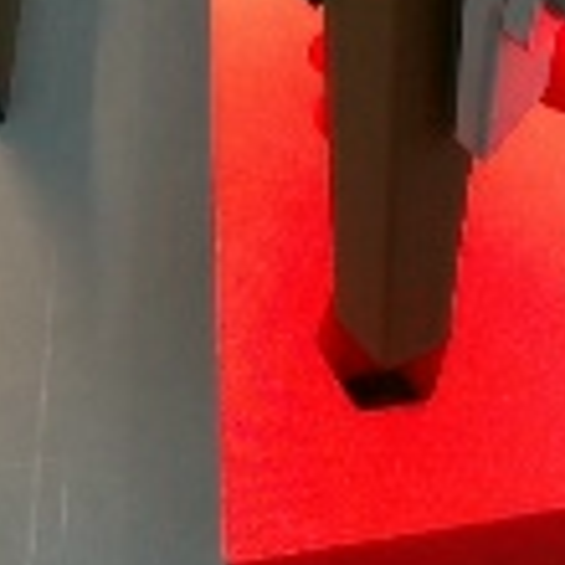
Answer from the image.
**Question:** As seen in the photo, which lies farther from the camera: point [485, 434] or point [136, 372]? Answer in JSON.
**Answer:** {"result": "point [136, 372]"}

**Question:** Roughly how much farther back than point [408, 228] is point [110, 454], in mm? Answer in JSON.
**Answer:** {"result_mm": 96}

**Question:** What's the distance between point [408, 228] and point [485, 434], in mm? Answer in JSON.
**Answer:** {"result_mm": 58}

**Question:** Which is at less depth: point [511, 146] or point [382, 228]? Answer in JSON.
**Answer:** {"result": "point [382, 228]"}

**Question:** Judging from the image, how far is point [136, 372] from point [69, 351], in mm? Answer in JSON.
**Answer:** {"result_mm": 23}

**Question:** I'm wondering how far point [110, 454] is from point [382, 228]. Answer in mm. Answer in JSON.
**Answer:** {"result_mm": 130}

